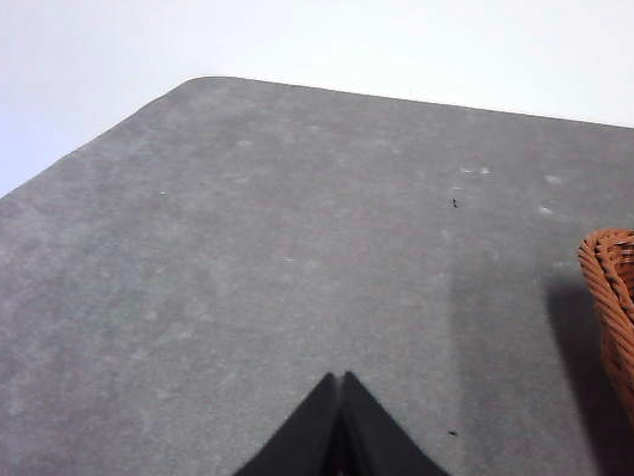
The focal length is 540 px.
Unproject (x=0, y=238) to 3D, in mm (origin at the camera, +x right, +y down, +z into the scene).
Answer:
(-218, 1, 390)

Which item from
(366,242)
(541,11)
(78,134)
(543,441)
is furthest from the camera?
(78,134)

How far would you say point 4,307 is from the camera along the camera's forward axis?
328 mm

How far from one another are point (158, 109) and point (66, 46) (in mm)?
238

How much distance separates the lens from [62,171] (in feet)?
1.591

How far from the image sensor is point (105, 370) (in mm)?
290

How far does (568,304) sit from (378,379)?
15.6 cm

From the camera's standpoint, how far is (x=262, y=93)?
0.727 m

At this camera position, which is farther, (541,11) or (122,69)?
(122,69)

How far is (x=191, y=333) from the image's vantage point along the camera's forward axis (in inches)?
12.51

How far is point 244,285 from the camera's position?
1.178ft

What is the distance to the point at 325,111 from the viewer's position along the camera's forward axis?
681 millimetres

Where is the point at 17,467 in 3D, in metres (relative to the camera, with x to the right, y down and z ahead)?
(-0.129, 0.099, 0.239)

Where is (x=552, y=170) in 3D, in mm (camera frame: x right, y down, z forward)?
(243, -70, 555)

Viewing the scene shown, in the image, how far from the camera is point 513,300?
0.359 meters

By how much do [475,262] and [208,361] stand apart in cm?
20.8

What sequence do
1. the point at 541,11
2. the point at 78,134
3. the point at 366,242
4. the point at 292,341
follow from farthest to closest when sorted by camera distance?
the point at 78,134 > the point at 541,11 > the point at 366,242 > the point at 292,341

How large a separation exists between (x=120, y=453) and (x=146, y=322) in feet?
0.298

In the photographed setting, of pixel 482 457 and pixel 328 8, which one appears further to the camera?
pixel 328 8

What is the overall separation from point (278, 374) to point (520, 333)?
0.154 metres

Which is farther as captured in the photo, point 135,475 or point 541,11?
point 541,11

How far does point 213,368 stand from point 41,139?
0.707m

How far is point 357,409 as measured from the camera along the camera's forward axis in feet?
0.344
